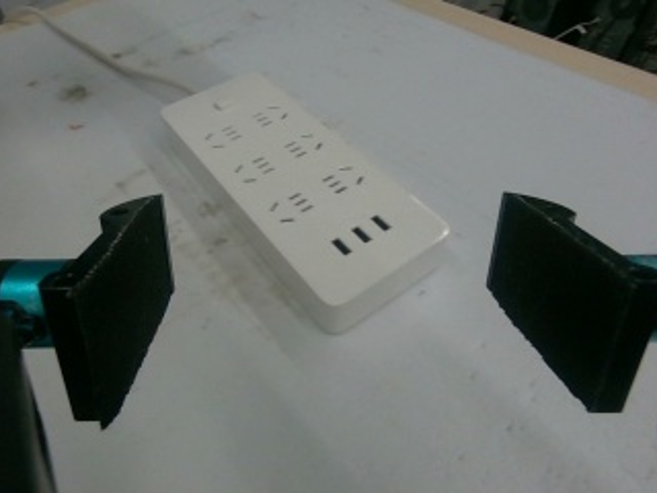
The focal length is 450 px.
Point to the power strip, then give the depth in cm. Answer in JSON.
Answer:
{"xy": [302, 190], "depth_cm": 26.8}

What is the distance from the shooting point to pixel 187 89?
37.4 cm

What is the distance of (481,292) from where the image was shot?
0.26m

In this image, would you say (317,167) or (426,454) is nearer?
(426,454)

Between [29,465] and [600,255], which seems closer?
[29,465]

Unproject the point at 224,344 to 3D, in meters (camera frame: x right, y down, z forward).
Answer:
(-0.056, 0.052, 0.236)

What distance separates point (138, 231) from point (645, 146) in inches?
14.29

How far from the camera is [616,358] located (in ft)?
0.26

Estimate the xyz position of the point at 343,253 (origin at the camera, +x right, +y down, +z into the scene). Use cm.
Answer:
(0.8, 0.4, 23.7)

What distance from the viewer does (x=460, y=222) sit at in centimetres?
28.9

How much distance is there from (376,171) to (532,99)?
181 millimetres

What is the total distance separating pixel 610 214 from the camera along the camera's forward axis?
0.960 ft

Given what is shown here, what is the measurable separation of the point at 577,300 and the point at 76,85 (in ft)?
1.49

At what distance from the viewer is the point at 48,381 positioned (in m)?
0.22

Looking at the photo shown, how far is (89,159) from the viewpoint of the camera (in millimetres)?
333

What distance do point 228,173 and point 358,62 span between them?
0.21 meters

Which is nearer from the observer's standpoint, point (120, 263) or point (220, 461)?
point (120, 263)

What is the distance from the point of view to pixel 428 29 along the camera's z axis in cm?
45.1
